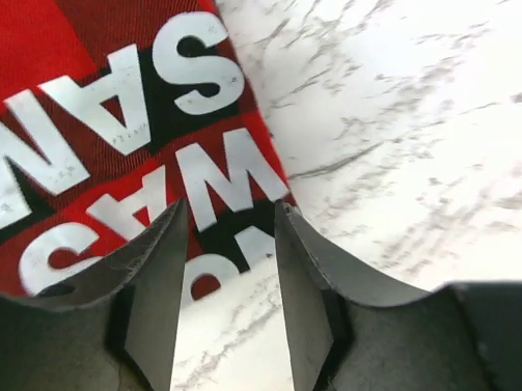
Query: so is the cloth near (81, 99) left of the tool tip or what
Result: Yes
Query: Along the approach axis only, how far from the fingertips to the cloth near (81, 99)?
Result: In the pointing direction, the distance still to close between the jaws and the cloth near (81, 99) is 0.020 m.
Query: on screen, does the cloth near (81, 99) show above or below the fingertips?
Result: The cloth near (81, 99) appears above the fingertips in the picture.
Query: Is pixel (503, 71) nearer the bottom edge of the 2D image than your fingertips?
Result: No.
